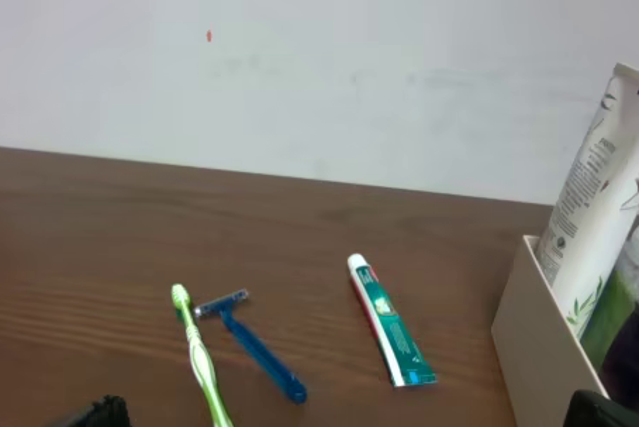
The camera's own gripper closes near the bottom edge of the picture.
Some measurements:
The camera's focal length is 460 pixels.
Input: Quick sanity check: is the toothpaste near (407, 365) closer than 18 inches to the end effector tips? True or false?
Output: true
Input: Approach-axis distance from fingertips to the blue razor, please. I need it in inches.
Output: about 9.5 inches
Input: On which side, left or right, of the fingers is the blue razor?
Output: left
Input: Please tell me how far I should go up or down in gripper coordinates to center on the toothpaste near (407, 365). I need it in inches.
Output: 5.6 inches down
